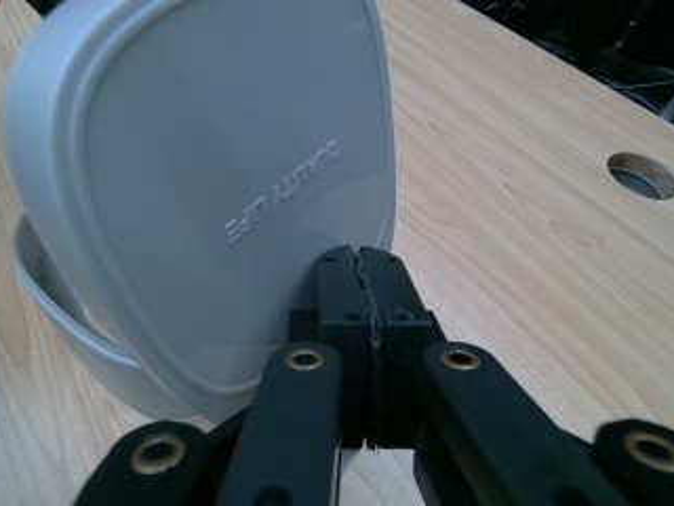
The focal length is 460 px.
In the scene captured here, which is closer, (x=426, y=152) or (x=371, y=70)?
(x=371, y=70)

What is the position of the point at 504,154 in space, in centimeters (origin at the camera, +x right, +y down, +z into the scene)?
(11.9, -6.9, 32.9)

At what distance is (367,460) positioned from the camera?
19.2 centimetres

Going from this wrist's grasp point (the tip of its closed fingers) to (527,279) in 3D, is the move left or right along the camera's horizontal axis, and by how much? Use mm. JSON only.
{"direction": "right", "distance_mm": 104}

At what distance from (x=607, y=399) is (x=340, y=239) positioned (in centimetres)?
17.8

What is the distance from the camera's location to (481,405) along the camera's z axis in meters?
0.062

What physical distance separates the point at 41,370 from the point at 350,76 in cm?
18.7

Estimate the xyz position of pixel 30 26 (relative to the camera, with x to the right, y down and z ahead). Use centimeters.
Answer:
(-25.5, -18.9, 36.7)

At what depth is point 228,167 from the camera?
0.265ft

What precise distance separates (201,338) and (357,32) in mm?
73

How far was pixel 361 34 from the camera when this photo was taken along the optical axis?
10.3 centimetres

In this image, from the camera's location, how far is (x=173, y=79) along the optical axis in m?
0.069

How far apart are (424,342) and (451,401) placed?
0.018 m

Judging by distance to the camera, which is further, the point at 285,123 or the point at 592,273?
the point at 592,273

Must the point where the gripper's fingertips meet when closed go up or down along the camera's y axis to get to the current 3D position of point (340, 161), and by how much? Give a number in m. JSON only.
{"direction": "up", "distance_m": 0.031}

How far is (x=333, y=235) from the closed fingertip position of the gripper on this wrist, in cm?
1.7

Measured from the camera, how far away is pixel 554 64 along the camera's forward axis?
1.387ft

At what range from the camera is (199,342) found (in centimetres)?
8.5

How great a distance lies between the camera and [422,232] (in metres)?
0.275

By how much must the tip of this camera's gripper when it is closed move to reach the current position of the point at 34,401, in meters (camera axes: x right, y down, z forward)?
(-0.133, 0.055, 0.075)

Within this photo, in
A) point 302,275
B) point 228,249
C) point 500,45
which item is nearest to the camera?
point 228,249

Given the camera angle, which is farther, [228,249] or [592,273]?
[592,273]

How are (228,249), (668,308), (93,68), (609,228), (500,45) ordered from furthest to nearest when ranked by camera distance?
(500,45), (609,228), (668,308), (228,249), (93,68)

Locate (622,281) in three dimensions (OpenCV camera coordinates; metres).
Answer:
(0.165, 0.016, 0.270)

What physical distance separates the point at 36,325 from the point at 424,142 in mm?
262

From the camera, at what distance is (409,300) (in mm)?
89

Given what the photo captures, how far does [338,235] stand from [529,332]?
0.161 m
